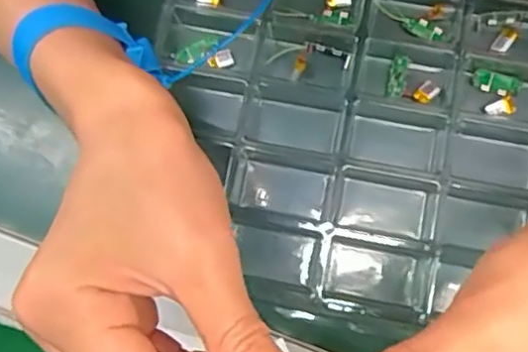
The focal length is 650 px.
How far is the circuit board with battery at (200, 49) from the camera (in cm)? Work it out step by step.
Endpoints: (175, 54), (234, 62)
True size ≈ 3.7 cm
Apparent size = √((234 - 175)² + (62 - 54)²) = 60 px
Depth = focal length × true size / apparent size = 650 × 3.7 / 60 = 40.1 cm
